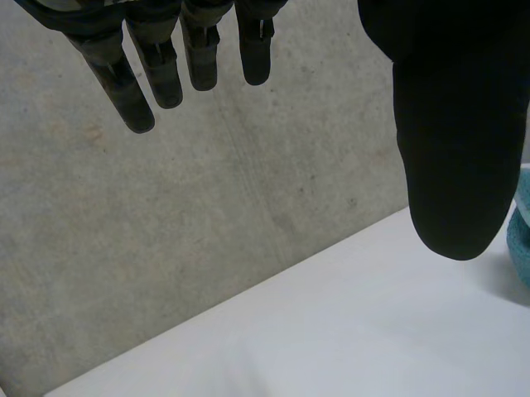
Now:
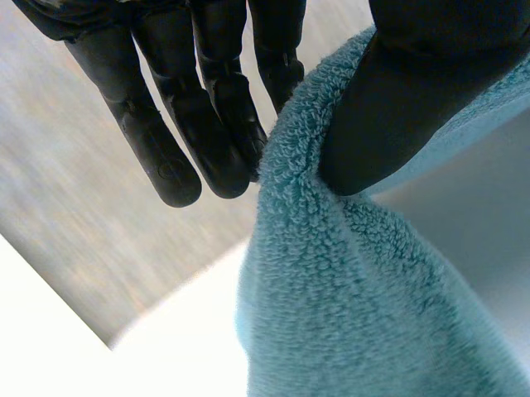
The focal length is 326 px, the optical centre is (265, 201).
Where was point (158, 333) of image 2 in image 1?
out of view
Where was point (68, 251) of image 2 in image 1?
[3, 306]
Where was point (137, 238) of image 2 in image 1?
[79, 302]
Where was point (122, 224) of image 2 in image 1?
[67, 286]
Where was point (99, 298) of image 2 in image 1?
[22, 359]
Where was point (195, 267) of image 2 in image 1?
[130, 338]
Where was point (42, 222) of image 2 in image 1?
out of view
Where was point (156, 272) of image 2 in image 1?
[91, 338]
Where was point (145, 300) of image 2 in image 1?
[71, 365]
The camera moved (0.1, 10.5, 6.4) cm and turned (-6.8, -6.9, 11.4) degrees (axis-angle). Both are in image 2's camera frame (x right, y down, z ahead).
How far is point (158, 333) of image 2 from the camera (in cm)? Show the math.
Match in image 1: out of view, so can't triangulate
Depth by eye ≈ 50.3 cm
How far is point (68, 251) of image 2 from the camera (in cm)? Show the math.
Match in image 1: (3, 306)
Lens distortion: small
Without the rotation = (3, 306) rotated by (6.8, 6.9, -11.4) degrees = (88, 299)
Parallax in y = 299 - 251 = 48 px
Pixels from centre = 299 - 201 = 98 px
Depth = (focal length · move down - pixels from centre · move ahead) / parallax = (326 · 10.5 - 98 · 6.4) / 48 = (3423 - 627.2) / 48 = 2795.8 / 48 = 58.2 cm
